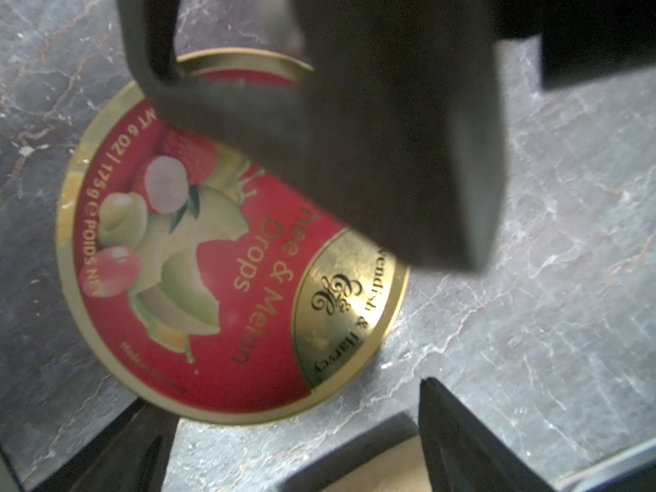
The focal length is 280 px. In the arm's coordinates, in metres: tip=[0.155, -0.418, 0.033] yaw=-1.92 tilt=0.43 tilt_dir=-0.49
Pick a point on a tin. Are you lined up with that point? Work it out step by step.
Tin: at (286, 279)
Spot straight below the gripper: (293, 396)
Error right in the picture: about -0.003 m
Error up in the picture: about 0.040 m
Picture right, in the arm's axes = (cos(yaw), sin(yaw)) = (cos(-1.92), sin(-1.92)) = (-0.342, -0.940)
Picture up, in the arm's axes = (-sin(yaw), cos(yaw)) = (0.940, -0.342)
Move = error right * picture right + error up * picture up = -0.003 * (-0.342, -0.940) + 0.040 * (0.940, -0.342) = (0.039, -0.011) m
New position = tip + move = (0.155, -0.418) + (0.039, -0.011) = (0.194, -0.429) m
Length of the move = sqrt(0.039^2 + (-0.011)^2) = 0.041 m
Lined up (within 0.02 m)? 0.041 >= 0.02, so no
